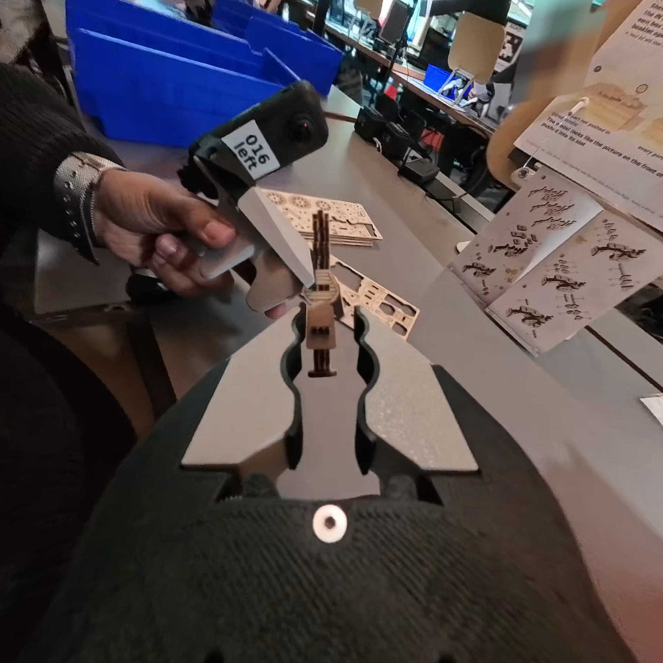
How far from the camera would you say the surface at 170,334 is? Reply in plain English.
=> Estimated at 8.8 inches.
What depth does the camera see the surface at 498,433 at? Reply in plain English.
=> The depth is 2.8 inches.
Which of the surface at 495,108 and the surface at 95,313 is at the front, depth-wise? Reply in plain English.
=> The surface at 95,313 is nearer.
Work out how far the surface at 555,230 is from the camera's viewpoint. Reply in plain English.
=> Somewhere near 13.3 inches.
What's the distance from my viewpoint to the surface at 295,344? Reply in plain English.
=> The surface at 295,344 sits about 4.1 inches away.
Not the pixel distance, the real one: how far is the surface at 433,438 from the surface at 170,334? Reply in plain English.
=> 8.6 inches or so.
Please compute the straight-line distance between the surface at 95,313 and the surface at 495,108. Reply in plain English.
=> roughly 92.5 inches
